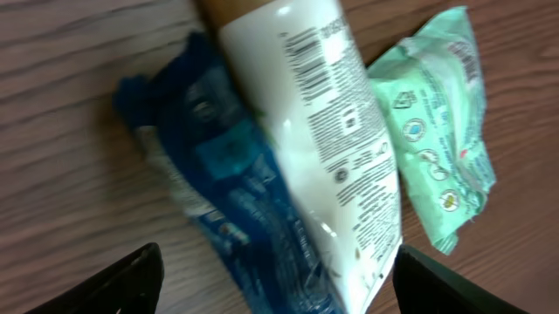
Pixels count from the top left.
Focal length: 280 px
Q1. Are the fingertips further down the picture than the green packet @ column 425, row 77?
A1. yes

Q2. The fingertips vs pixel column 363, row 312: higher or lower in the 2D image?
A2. higher

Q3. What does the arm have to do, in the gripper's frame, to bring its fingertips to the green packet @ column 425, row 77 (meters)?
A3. right 0.076, up 0.048, forward 0.078

